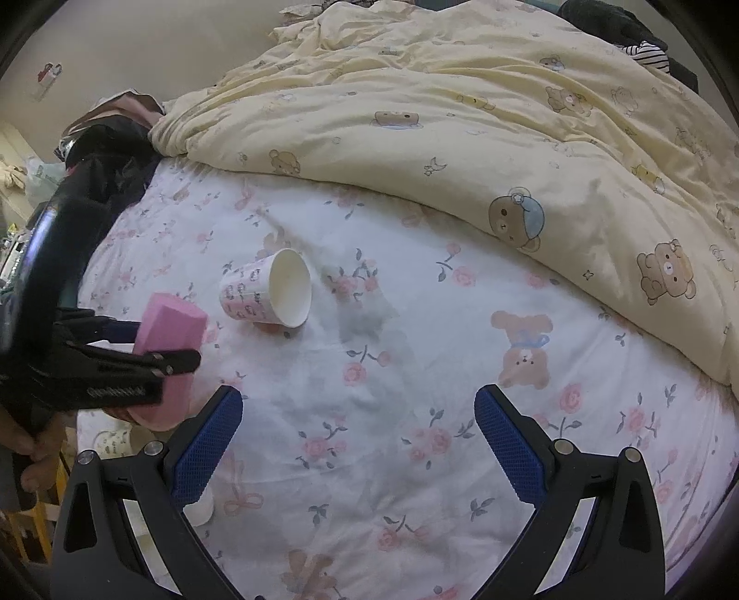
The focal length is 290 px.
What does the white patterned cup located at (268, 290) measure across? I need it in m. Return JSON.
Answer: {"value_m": 0.060}
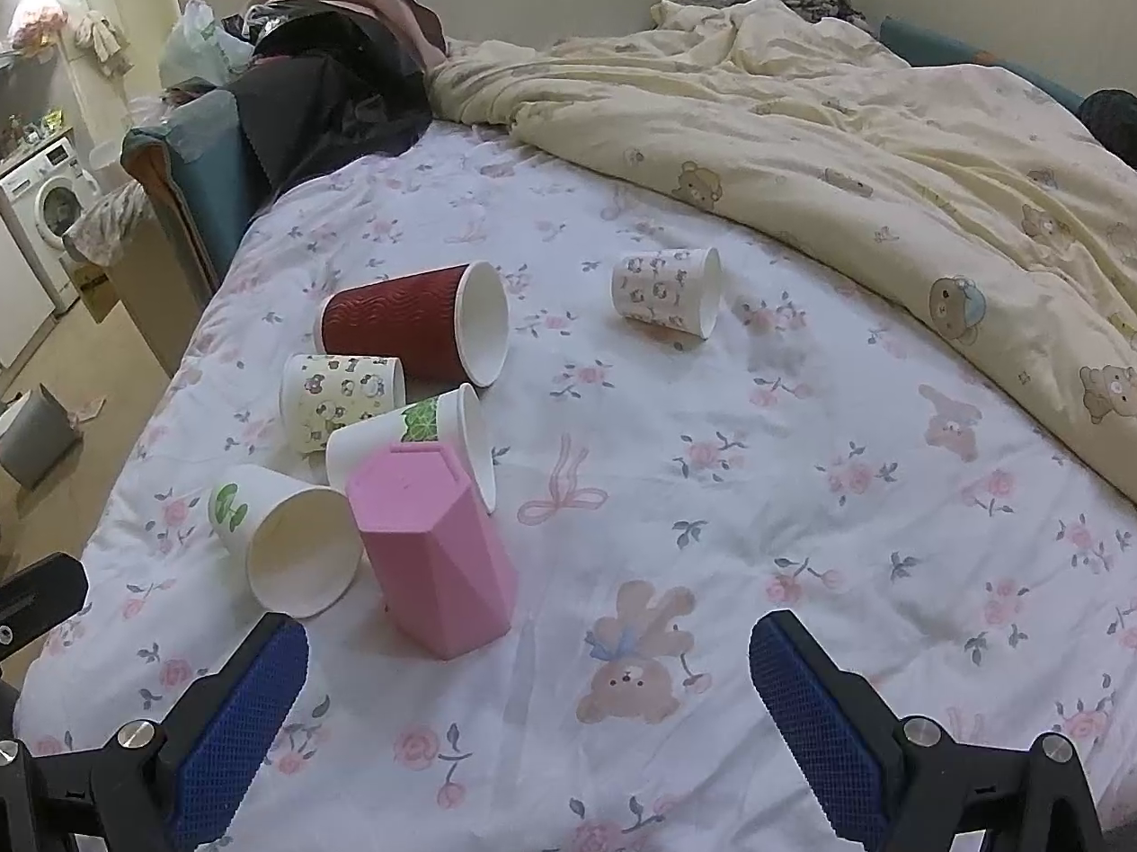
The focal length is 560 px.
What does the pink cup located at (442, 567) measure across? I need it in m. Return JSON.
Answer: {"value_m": 0.053}
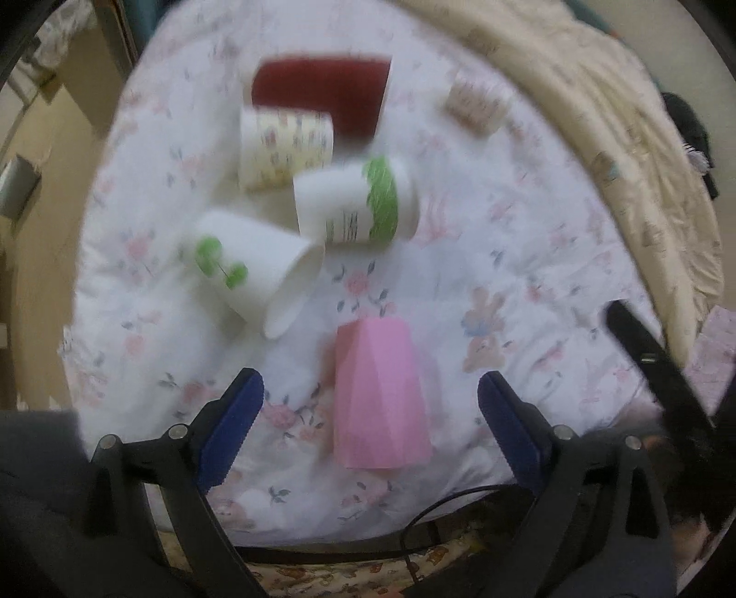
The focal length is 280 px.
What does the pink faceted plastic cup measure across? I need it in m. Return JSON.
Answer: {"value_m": 0.057}
